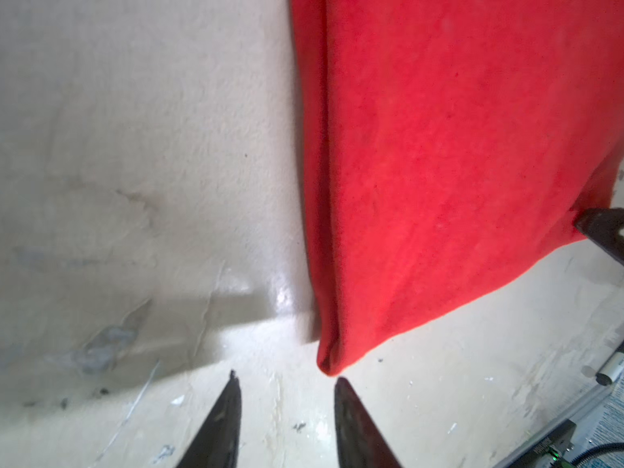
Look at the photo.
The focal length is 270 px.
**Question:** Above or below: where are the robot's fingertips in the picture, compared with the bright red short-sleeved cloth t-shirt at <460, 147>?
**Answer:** Below.

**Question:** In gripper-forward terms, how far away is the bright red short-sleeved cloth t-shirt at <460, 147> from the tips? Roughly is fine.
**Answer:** Approximately 6 centimeters.

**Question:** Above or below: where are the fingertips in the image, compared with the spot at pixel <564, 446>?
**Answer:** Above.

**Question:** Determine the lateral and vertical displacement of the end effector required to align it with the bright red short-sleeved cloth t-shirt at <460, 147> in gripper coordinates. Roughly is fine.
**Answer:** 8 centimeters to the right, then 7 centimeters up.

